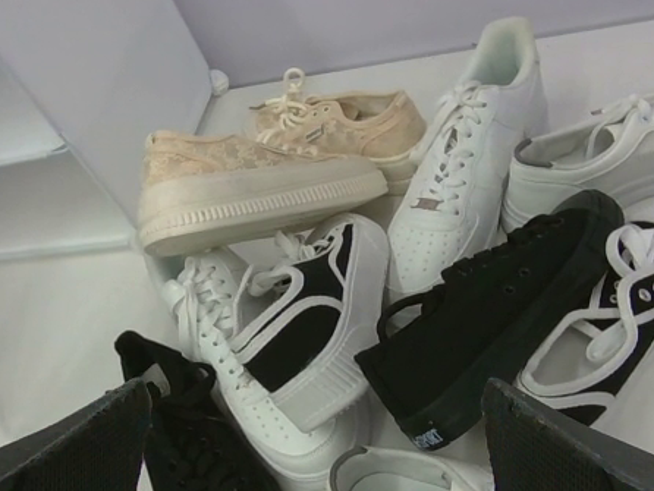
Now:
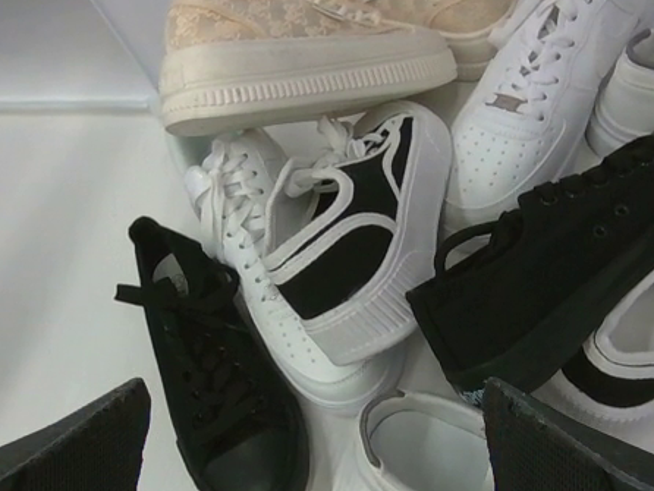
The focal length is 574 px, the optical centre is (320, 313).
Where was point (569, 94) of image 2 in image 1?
[477, 192]
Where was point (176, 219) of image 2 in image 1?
[157, 332]
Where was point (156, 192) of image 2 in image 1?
[137, 313]
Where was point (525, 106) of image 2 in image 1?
[442, 205]
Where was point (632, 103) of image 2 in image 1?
[529, 194]
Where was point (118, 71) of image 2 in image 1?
[101, 217]
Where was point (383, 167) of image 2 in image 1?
[329, 262]
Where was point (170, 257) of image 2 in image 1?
[155, 366]
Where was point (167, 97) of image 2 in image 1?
[145, 223]
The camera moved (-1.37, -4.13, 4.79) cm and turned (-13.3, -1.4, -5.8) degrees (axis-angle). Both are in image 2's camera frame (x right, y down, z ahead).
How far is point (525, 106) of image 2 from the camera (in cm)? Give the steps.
Match in image 1: (442, 205)
Lens distortion: small
Without the rotation = (442, 205) rotated by (13.3, 1.4, 5.8) degrees = (484, 72)
Parallax in x = 484 - 525 = -41 px
Pixels from centre = 484 - 320 = 164 px
Depth = (focal length × move right - pixels from centre × move ahead) / parallax = (574 × (-1.37) - 164 × 4.79) / (-41) = (-786.38 - 785.56) / (-41) = -1571.94 / (-41) = 38.3 cm
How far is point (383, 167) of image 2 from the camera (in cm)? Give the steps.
Match in image 1: (329, 262)
Lens distortion: small
Without the rotation = (329, 262) rotated by (13.3, 1.4, 5.8) degrees = (356, 124)
Parallax in y = 124 - 167 = -43 px
Pixels from centre = 124 - 313 = -189 px
Depth = (focal length × move down - pixels from centre × move ahead) / parallax = (574 × (-4.13) - (-189) × 4.79) / (-43) = (-2370.62 - (-905.31)) / (-43) = -1465.31 / (-43) = 34.1 cm
